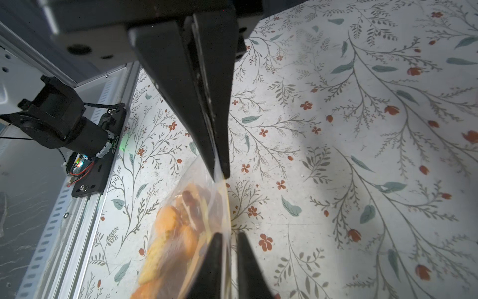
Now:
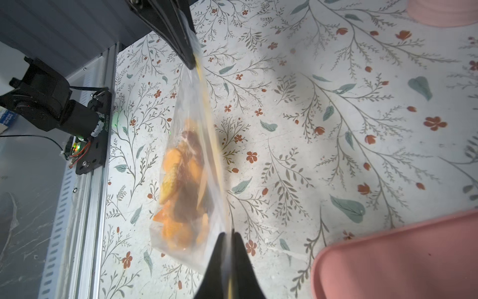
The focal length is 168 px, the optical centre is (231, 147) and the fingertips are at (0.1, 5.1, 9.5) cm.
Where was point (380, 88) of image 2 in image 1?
[439, 201]
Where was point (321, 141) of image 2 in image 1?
[355, 251]
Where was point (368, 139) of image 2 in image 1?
[420, 271]
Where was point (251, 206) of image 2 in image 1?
out of view
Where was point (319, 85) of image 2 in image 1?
[358, 172]
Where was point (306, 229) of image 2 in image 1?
out of view
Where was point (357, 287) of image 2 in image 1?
out of view
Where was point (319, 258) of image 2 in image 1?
out of view
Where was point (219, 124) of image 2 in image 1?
[233, 185]
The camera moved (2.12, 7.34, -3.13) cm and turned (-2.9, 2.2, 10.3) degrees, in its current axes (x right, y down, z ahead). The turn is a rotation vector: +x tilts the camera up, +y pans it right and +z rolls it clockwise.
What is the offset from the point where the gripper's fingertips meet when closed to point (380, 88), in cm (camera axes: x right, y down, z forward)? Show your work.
In image 1: (439, 201)
Lens distortion: small, but non-square pixels can throw off triangulation
Depth: about 20.9 cm
Right of the camera: about 18.6 cm
Down from the camera: about -6.8 cm
From the fingertips = (right, down, depth) - fingertips = (18.6, -6.8, 20.9) - (0.1, 5.1, 9.5) = (18.5, -11.9, 11.4) cm
Is that point where the fingertips would close? no
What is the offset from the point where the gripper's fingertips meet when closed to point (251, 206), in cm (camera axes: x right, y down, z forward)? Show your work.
In image 1: out of view, so can't triangulate
Depth: about 21.0 cm
Right of the camera: about 2.5 cm
Down from the camera: about 6.9 cm
From the fingertips = (right, down, depth) - fingertips = (2.5, 6.9, 21.0) - (0.1, 5.1, 9.5) = (2.4, 1.8, 11.5) cm
Is that point where the fingertips would close? no
